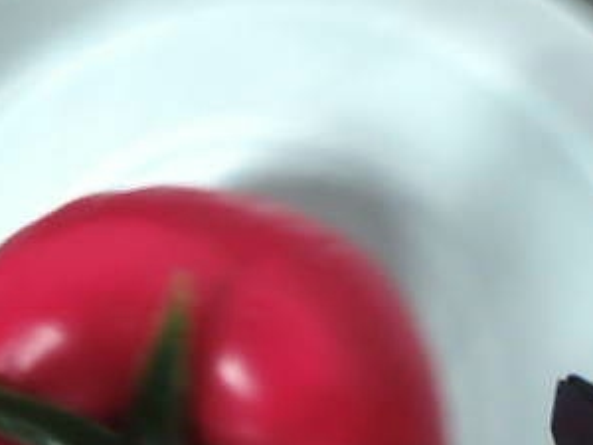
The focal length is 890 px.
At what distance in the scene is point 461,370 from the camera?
167mm

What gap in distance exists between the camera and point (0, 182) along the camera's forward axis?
18.2 cm

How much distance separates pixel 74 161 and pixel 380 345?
0.09m

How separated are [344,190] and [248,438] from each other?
0.07 meters

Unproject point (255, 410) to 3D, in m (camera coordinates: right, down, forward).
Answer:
(-0.005, 0.023, 0.109)

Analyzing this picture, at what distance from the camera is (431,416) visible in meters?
0.12

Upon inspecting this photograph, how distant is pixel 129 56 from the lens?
180 millimetres

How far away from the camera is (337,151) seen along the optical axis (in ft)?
0.57

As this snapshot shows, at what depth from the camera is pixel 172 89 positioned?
0.18 m

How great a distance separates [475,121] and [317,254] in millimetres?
60

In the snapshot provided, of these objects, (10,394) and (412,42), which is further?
(412,42)

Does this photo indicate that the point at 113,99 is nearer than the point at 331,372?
No

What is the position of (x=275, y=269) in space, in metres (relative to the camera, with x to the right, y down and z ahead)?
(-0.003, 0.006, 0.117)

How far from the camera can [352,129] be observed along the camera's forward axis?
0.566ft

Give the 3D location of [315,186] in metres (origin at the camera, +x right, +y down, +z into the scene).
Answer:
(0.004, -0.007, 0.173)

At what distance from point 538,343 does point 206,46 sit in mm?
85

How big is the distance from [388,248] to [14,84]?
84mm

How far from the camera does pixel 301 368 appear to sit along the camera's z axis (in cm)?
11.1

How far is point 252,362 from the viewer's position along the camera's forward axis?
0.11m

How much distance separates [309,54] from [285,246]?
65 millimetres

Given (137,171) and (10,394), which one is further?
(137,171)
